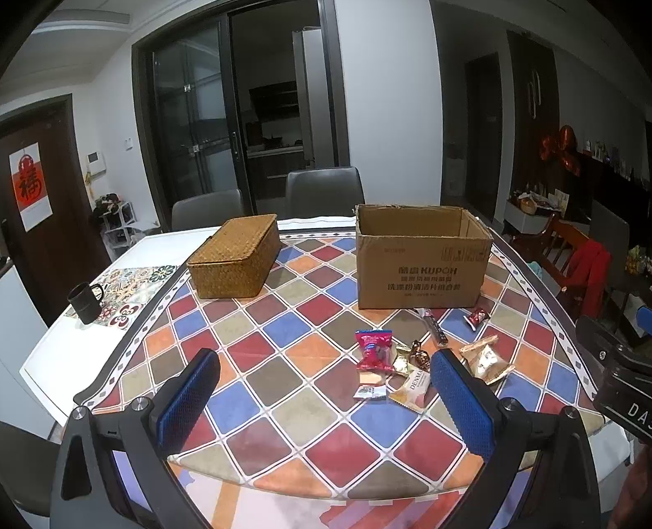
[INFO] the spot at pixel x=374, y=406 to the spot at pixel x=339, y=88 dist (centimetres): 155
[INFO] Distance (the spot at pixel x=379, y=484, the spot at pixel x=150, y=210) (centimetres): 230
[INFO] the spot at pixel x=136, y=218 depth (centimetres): 180
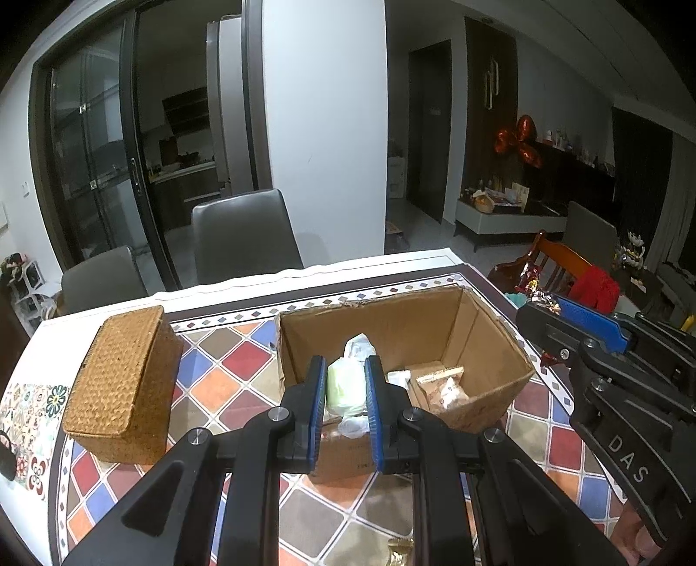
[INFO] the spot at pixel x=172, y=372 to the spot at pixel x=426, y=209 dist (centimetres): 322
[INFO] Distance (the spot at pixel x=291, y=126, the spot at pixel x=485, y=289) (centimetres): 108
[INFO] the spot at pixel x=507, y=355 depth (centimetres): 25
